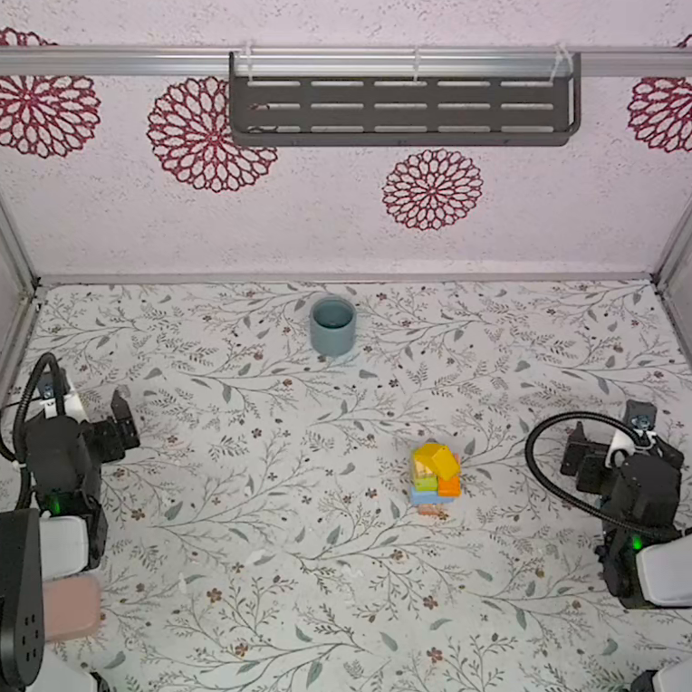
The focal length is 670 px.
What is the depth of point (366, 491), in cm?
97.2
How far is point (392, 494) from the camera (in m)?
0.970
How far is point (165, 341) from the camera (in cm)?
115.5
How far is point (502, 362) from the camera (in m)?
1.123
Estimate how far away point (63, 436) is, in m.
0.729
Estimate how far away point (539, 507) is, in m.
0.956
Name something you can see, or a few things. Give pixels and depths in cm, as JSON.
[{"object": "yellow triangular block", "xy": [437, 460], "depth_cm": 88.3}, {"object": "teal cup", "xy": [332, 321], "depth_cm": 111.6}]
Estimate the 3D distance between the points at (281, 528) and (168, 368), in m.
0.343
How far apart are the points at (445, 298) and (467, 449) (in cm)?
31.4
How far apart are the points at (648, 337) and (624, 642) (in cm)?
53.2
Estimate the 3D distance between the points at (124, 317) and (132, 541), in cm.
41.7
